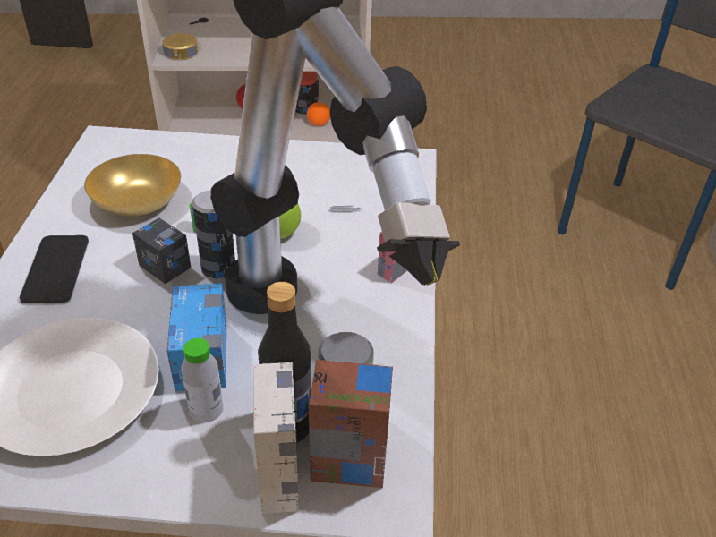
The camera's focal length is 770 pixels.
**Question:** How far into the scene is the phone at (55, 269), counting from the camera? Answer in m.
**Answer:** ~1.165m

**Question:** Give me the range from the camera to the box at (195, 321). Answer in m.
**Answer:** ~0.994m

**Question:** Is the bowl at (132, 183) nearer the camera than the bottle at (201, 381) is? Yes or no?
**Answer:** no

**Question:** Give me the range from the camera to the spot at (600, 187). Answer in m.
**Answer:** ~2.734m

**Question:** Next: the spot at (94, 340) or the spot at (595, 473), which is closer to the camera?
**Answer:** the spot at (94, 340)

**Question:** Distance of the spot at (274, 44) from camera < 0.55m? Yes or no?
**Answer:** no

